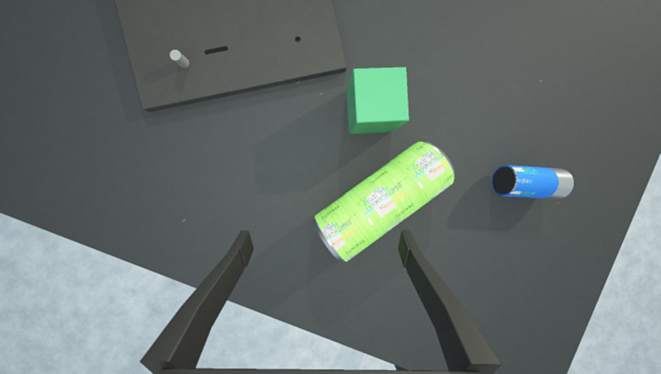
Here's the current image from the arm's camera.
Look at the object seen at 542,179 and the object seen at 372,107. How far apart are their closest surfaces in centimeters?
12.2 cm.
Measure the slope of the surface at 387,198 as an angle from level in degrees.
11°.
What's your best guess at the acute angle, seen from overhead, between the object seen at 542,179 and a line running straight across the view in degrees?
3°.
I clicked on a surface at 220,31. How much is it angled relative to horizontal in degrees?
0°.
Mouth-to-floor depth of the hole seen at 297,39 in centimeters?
0.6 cm.
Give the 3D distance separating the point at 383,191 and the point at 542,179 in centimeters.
16.8 cm.
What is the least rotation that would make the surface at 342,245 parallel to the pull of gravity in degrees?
79°.
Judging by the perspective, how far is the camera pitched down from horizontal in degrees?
86°.
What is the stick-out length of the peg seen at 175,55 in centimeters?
1.4 cm.
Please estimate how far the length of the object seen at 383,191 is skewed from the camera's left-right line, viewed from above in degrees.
36°.
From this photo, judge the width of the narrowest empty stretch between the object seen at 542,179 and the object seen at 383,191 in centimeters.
6.6 cm.
